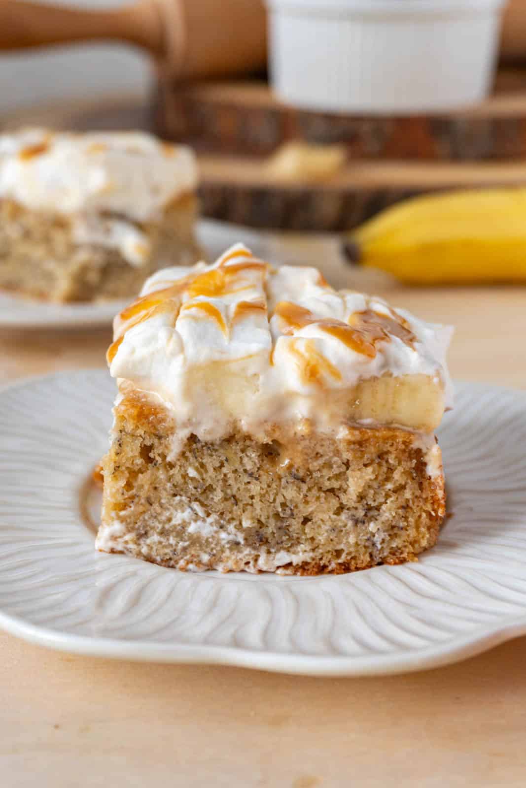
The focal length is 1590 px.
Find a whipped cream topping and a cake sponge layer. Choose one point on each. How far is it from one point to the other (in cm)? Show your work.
Whipped cream topping: pixel (264, 344), depth ≈ 32.1 cm
Cake sponge layer: pixel (267, 496), depth ≈ 32.9 cm
Difference across the image ≈ 3.1 cm
Depth difference = 32.9 - 32.1 = 0.8 cm
Distance = sqrt(difference across the image^2 + depth difference^2) = sqrt(3.1^2 + 0.8^2) = 3.2 cm
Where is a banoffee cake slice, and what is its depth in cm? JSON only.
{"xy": [273, 424], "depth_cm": 32.3}
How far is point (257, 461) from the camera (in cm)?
32.7
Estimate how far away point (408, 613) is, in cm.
29.7
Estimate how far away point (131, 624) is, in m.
0.29
